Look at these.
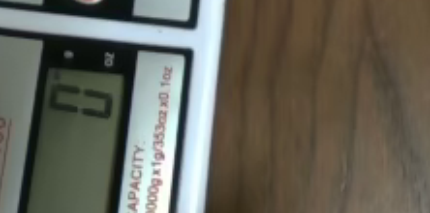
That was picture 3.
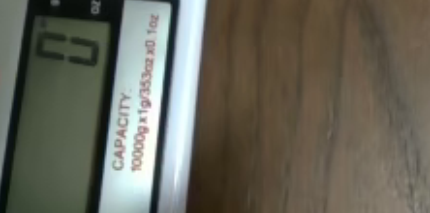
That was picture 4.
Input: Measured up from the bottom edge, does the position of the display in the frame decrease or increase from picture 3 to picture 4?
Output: increase
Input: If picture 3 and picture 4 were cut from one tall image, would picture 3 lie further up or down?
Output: up
